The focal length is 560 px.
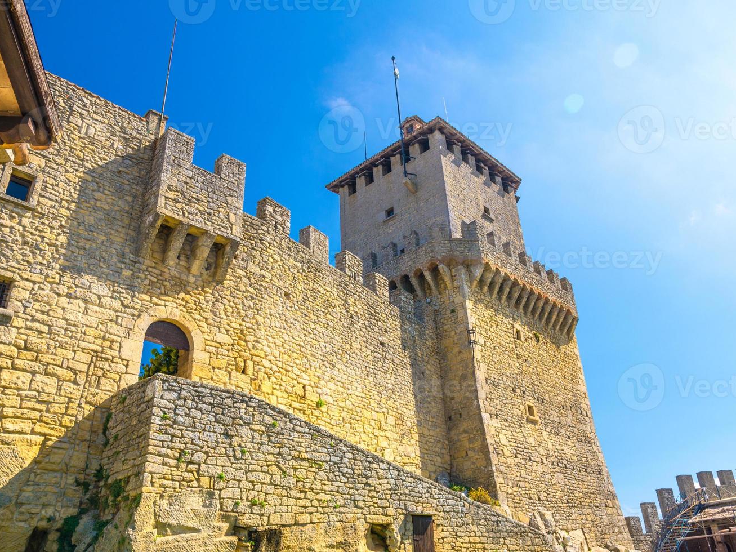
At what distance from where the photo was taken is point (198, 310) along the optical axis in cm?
1032

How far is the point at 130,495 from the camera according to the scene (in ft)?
22.7

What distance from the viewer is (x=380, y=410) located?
45.3ft

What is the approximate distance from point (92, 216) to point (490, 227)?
578 inches

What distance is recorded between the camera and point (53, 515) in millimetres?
7406

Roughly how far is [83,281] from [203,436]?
3.38 metres

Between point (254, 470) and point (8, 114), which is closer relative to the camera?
point (8, 114)

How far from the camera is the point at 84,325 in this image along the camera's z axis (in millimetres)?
8702

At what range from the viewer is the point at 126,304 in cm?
936

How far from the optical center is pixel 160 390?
24.5ft

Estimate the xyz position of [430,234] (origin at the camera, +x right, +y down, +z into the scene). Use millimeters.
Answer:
(2095, -1401, 18777)

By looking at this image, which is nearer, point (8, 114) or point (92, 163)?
point (8, 114)

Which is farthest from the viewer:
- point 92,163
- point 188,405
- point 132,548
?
point 92,163

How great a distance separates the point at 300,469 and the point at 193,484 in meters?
1.71

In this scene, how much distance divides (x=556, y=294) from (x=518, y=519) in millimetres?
9023

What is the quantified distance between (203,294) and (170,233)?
1260 mm

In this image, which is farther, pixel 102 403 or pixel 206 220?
pixel 206 220

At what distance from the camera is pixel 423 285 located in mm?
17910

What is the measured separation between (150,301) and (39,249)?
1.83 m

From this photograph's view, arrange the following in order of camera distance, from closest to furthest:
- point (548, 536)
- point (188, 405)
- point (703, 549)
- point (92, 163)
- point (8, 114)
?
point (8, 114)
point (188, 405)
point (92, 163)
point (548, 536)
point (703, 549)

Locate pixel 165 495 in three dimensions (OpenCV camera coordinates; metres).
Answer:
(-2.44, 2.66, 6.90)

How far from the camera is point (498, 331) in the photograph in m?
17.4

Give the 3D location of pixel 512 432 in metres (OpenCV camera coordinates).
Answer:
(4.06, 4.38, 15.71)
